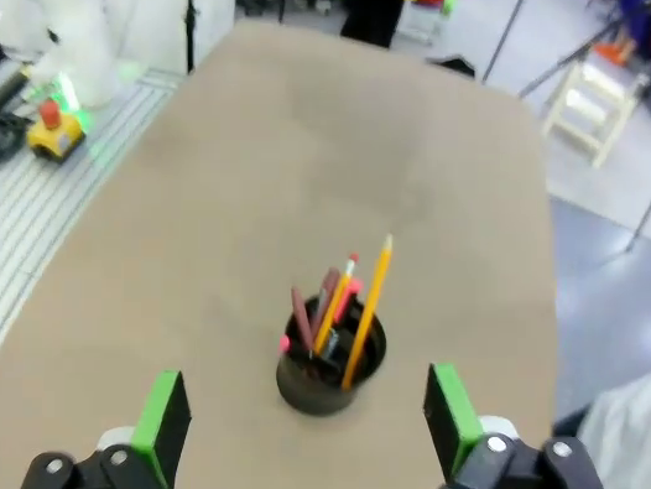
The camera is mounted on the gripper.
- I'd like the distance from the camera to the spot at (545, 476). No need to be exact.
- approximately 9 centimeters
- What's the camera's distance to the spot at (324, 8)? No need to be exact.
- approximately 276 centimeters
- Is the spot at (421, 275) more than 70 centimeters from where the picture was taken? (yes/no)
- no
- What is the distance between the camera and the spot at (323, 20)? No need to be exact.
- approximately 276 centimeters
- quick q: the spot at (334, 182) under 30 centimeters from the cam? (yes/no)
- no
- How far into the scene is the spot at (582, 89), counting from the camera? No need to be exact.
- approximately 278 centimeters
